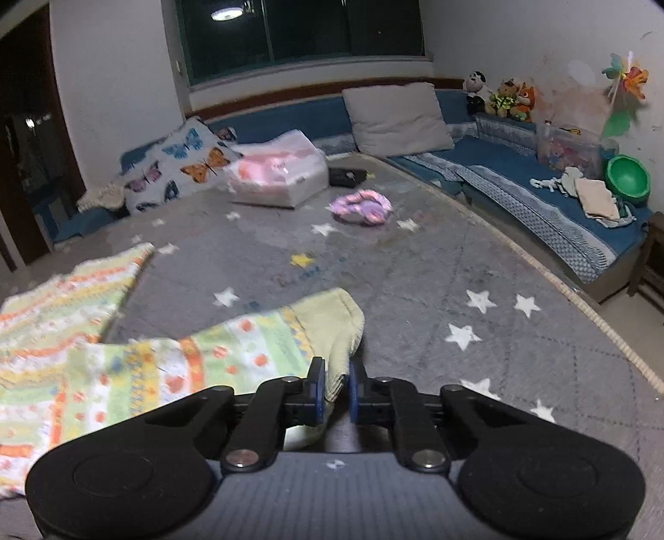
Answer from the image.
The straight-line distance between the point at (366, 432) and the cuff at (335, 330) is 68 mm.
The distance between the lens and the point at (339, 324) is 198 mm.
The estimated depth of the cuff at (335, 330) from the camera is 194 mm.
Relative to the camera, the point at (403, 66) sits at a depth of 2229 mm.
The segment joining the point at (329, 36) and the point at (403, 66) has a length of 666 mm.
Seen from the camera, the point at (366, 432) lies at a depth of 144 mm.
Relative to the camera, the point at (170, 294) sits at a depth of 270 mm.
